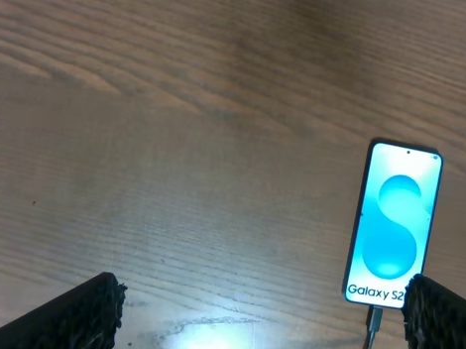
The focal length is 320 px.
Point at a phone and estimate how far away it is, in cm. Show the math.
Position in the image: (404, 165)
Endpoints: (377, 306), (408, 144)
Apparent span = sqrt((408 - 377)^2 + (306 - 144)^2) = 165 px
Actual span ≈ 16.0 cm
Distance = focal length * actual span / apparent span = 320 * 16.0 / 165 = 31.0 cm
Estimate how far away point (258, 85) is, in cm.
29.9
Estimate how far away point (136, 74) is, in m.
0.29
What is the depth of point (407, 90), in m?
0.32
